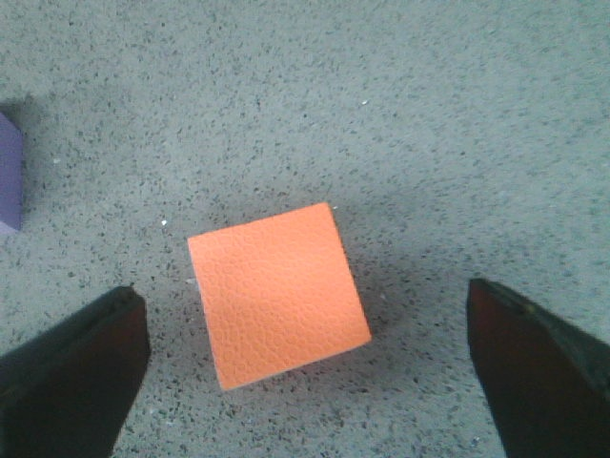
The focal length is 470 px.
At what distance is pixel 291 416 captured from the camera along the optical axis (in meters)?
0.226

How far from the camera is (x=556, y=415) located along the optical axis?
75 mm

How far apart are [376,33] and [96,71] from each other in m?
0.176

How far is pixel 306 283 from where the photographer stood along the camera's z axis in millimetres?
187

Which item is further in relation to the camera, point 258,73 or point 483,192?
point 258,73

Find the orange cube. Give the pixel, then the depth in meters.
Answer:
(277, 291), 0.185 meters

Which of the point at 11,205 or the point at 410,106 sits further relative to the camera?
the point at 410,106

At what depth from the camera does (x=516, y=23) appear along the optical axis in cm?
31.5

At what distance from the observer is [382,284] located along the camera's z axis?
9.75 inches

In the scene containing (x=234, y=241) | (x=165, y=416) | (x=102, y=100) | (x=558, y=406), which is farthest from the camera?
(x=102, y=100)

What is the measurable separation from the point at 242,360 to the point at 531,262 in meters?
0.169

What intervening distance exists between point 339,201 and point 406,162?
0.047 meters

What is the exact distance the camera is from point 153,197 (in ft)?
0.848

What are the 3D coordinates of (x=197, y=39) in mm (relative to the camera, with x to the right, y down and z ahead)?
(-69, -107, 298)

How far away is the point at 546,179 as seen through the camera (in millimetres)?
274

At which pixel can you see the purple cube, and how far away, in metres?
(8, 186), 0.238 metres

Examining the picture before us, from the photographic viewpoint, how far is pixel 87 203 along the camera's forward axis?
0.831 feet

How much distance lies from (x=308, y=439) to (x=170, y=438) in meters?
0.064

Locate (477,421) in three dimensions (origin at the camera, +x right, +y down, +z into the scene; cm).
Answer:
(8.3, 10.2, 22.7)
